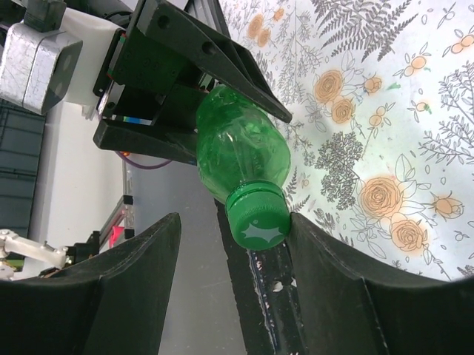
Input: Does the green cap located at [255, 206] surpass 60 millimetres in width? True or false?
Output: false
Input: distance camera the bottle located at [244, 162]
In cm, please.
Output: 16.4 centimetres
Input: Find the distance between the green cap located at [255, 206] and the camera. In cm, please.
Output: 13.8 centimetres
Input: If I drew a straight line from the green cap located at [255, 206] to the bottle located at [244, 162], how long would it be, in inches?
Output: 1.4 inches
